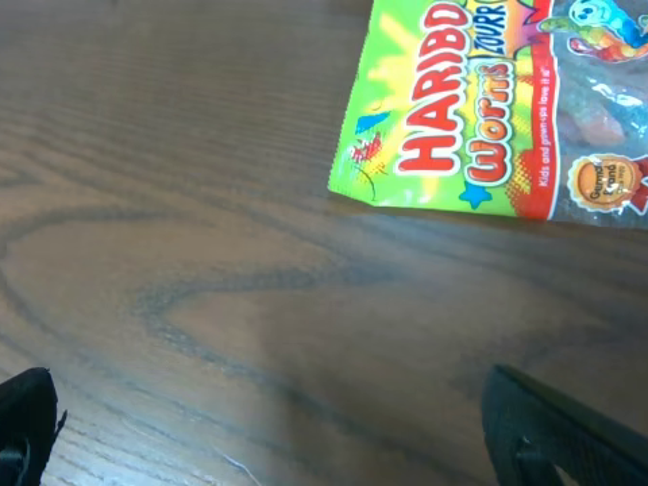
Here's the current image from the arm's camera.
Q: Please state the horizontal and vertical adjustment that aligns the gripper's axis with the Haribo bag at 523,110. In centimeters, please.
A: Go 11.1 cm to the right and 4.5 cm up.
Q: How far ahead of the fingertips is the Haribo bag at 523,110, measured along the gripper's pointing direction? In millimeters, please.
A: Estimated 121 mm.
